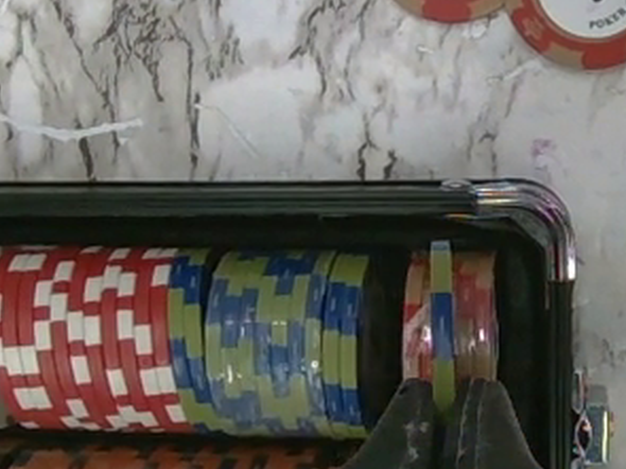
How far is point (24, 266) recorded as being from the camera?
20.3 centimetres

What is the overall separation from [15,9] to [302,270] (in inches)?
4.00

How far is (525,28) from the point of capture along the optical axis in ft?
0.655

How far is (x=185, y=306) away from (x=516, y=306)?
0.065 metres

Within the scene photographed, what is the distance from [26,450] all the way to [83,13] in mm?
101

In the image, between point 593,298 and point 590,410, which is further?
point 593,298

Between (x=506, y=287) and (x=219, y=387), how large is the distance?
59 millimetres

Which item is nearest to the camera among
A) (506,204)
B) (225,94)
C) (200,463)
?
(506,204)

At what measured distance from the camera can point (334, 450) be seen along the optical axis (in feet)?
0.649

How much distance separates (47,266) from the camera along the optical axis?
201 mm

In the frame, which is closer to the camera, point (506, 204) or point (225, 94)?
point (506, 204)

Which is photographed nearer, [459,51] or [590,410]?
[590,410]

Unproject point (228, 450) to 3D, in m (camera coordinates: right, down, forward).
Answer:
(-0.018, 0.047, 0.204)

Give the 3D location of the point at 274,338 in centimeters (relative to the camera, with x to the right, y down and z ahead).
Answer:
(-0.7, 2.0, 18.1)

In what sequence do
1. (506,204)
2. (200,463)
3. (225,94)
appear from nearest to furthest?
(506,204)
(200,463)
(225,94)

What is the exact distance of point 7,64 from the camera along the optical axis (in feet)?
0.783

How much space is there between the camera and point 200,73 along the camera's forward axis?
0.743ft

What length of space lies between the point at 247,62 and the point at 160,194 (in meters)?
0.044

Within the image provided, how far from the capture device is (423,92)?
213mm

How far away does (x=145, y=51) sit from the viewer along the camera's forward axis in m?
0.229

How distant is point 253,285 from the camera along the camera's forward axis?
18.7 centimetres

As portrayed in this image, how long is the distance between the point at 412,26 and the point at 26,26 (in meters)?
0.092

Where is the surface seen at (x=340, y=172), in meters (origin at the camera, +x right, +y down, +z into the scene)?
(0.007, -0.014, 0.221)
